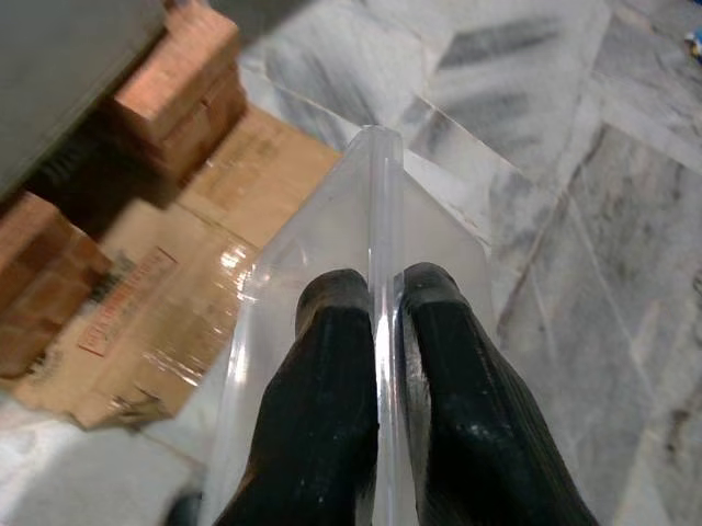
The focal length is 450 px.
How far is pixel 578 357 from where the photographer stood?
32.12 inches

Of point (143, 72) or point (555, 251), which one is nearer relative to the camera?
point (143, 72)

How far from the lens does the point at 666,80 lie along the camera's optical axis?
3.498ft

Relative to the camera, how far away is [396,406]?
69mm

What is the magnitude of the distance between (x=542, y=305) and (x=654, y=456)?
1.102 feet

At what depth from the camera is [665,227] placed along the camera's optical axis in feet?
3.064

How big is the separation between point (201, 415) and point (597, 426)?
685 millimetres

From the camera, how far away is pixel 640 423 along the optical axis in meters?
0.807

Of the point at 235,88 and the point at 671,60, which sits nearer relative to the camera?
the point at 235,88

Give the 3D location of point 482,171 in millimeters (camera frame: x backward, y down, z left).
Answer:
(-888, -170, -271)

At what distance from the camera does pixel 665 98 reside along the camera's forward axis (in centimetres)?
104.8

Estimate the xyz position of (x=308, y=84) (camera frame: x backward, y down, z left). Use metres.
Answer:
(-0.870, -0.338, 0.077)

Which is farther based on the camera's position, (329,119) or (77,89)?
(329,119)

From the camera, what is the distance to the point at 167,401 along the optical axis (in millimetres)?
629

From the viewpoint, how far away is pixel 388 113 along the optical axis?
885mm

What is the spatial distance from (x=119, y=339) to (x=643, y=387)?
923mm

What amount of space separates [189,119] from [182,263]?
22.0 centimetres
